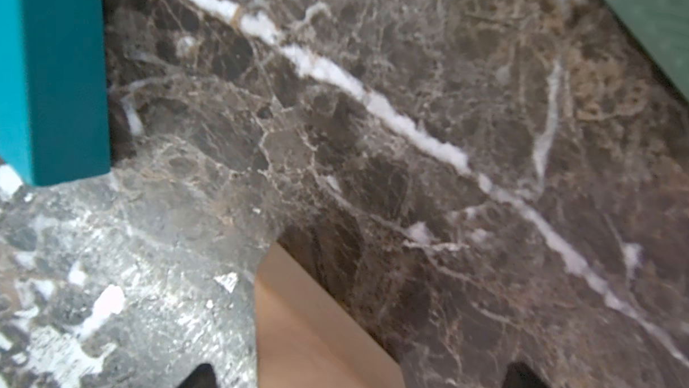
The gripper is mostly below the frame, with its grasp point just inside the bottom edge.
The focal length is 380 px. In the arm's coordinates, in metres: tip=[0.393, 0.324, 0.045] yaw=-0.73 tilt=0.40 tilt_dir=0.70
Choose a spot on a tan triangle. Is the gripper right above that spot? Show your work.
Tan triangle: pixel (319, 357)
Going straight down, the gripper lands at: (360, 376)
Gap right in the image ≈ -0.010 m
Gap up in the image ≈ 0.007 m
Image right, in the arm's axes = (cos(yaw), sin(yaw)) = (cos(-0.73), sin(-0.73)) = (0.745, -0.667)
Image up, in the arm's axes = (-sin(yaw), cos(yaw)) = (0.667, 0.745)
Move = gap right · image right + gap up · image up = -0.010 · (0.745, -0.667) + 0.007 · (0.667, 0.745) = (-0.003, 0.012) m
New position = tip + move = (0.393, 0.324) + (-0.003, 0.012) = (0.390, 0.336) m
Distance to move = √((-0.003)² + 0.012²) = 0.012 m
Lined up (within 0.02 m)? 0.012 < 0.02, so yes
